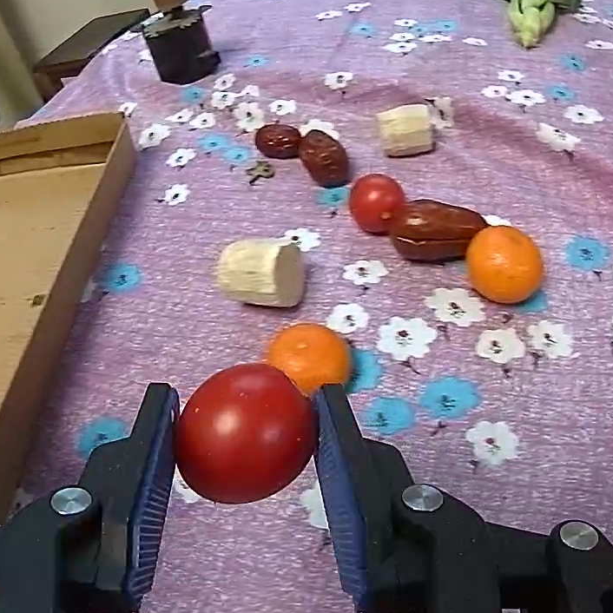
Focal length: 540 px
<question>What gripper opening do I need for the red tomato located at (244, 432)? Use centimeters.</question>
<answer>About 3.1 centimetres, judging by the image.</answer>
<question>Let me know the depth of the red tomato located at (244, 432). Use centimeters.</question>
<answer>Around 10.3 centimetres.</answer>
